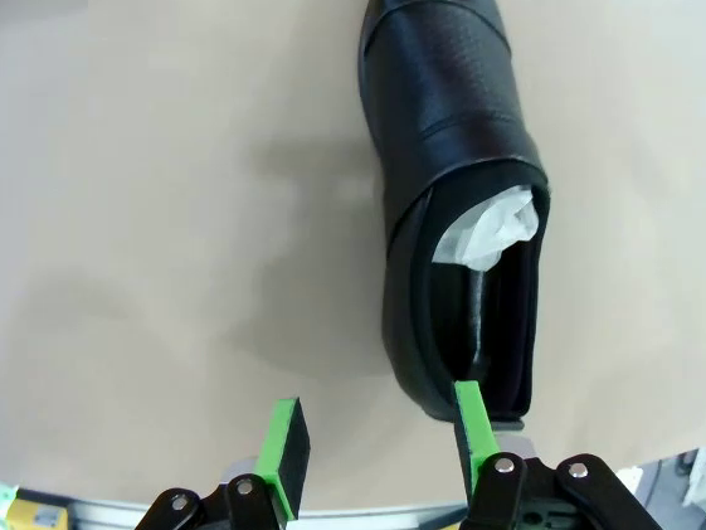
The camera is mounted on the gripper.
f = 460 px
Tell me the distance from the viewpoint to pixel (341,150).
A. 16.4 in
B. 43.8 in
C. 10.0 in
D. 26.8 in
C.
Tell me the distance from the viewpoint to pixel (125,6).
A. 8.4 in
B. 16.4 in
A.
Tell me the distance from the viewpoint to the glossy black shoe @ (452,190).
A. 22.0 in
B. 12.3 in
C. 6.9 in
C.
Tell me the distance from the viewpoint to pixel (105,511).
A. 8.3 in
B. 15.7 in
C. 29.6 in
B.
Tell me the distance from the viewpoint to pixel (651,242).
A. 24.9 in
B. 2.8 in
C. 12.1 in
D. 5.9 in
C.
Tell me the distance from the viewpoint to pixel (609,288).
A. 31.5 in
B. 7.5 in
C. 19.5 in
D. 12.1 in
D.
